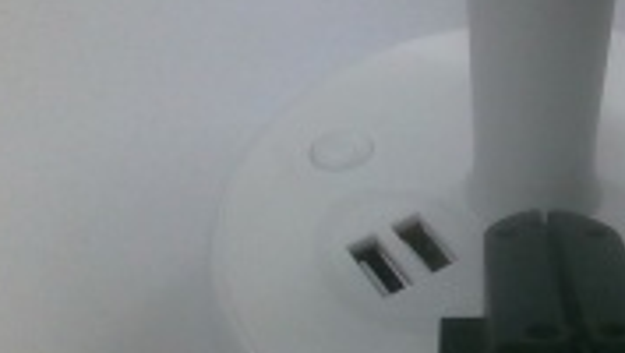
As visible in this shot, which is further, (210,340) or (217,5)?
(217,5)

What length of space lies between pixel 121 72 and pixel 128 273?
0.081 meters

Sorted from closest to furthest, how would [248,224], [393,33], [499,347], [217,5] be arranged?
1. [499,347]
2. [248,224]
3. [393,33]
4. [217,5]

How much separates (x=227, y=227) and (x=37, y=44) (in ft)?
0.474

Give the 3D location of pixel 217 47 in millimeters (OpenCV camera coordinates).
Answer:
(-26, -38, 241)

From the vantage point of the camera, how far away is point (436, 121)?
150 millimetres

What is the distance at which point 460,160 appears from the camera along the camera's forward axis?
0.140 m

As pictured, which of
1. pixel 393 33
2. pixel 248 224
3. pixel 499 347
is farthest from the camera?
pixel 393 33

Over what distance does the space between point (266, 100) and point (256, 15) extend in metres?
0.045

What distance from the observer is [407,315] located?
11.6 centimetres

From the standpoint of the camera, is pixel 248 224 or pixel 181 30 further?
pixel 181 30

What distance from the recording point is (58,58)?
0.249m

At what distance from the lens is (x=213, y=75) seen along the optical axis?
23.0cm

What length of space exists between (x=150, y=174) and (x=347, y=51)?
68 mm

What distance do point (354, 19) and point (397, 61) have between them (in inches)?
3.03

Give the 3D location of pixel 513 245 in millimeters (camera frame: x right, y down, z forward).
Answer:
(26, 9, 98)

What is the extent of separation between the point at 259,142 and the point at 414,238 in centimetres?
4.2

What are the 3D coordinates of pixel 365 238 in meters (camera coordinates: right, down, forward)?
(0.009, 0.010, 0.129)

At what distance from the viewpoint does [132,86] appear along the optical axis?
232 millimetres

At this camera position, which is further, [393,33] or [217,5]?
[217,5]

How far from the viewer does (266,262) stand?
0.130 metres

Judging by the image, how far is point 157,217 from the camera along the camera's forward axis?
0.617 ft

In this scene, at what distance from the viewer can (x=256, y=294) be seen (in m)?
0.125
